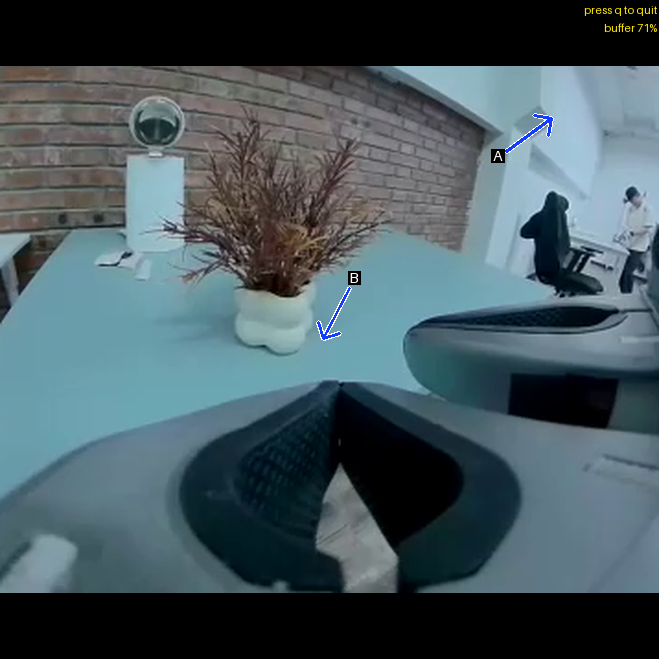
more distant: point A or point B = point A
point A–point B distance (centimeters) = 210.6
